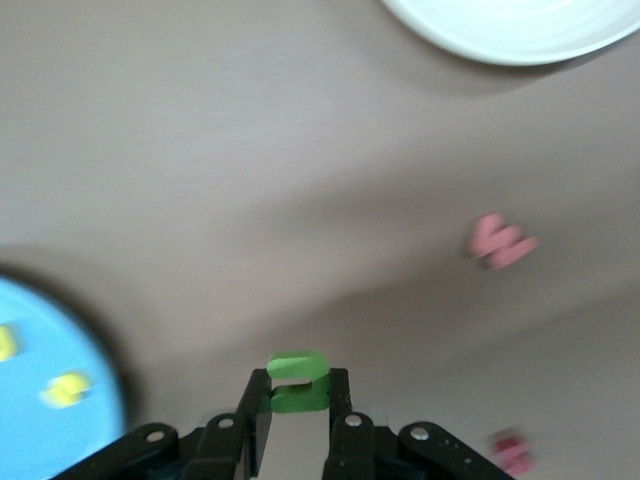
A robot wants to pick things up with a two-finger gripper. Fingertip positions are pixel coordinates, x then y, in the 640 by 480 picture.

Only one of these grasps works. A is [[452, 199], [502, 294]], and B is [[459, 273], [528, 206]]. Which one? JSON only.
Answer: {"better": "B", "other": "slips"}

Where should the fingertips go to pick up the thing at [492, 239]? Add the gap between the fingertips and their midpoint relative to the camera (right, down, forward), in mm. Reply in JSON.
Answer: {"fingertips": [[472, 271], [520, 211]], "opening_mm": 47, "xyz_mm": [108, -1, 241]}

